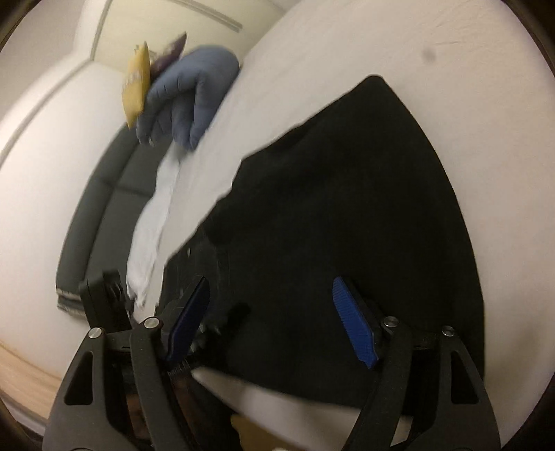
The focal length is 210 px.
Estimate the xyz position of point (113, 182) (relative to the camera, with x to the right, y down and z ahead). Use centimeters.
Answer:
(-133.3, -34.6, 141.5)

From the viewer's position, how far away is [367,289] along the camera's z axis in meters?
0.11

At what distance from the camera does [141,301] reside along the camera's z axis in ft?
2.87

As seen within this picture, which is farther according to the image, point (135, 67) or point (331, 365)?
point (135, 67)

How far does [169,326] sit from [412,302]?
111mm

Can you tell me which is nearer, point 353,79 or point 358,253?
point 358,253

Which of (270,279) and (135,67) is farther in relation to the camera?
(135,67)

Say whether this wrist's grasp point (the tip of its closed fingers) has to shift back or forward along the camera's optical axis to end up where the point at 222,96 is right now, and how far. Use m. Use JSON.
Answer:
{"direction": "forward", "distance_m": 0.746}

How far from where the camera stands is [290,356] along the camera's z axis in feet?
0.43

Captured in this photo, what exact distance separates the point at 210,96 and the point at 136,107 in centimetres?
45.4

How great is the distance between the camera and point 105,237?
1.27 meters

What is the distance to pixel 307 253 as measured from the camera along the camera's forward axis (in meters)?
0.15

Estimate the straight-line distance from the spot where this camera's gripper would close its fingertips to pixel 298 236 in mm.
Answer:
48

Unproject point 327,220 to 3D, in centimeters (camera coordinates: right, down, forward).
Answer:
(3.8, -0.2, 14.6)

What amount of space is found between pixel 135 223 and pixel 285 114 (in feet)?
5.10

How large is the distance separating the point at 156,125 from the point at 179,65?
1.233ft

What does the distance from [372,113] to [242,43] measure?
202.8 cm

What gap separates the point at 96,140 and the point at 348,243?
90.15 inches

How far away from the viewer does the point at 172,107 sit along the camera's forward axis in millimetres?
916

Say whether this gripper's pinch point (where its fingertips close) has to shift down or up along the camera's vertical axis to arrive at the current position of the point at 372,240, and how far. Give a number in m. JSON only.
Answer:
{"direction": "up", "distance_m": 0.027}

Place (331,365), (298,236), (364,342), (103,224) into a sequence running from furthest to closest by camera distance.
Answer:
(103,224) > (298,236) > (331,365) > (364,342)

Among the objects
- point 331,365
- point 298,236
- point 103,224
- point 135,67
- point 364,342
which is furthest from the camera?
point 103,224

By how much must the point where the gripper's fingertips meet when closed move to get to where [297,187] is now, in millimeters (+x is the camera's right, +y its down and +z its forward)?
(20, -67, 48)

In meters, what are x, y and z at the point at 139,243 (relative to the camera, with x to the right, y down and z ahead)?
(-0.774, 0.115, 1.079)

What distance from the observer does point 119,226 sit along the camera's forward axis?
1.35 m

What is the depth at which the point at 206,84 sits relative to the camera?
79.2 centimetres

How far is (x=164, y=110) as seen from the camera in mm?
933
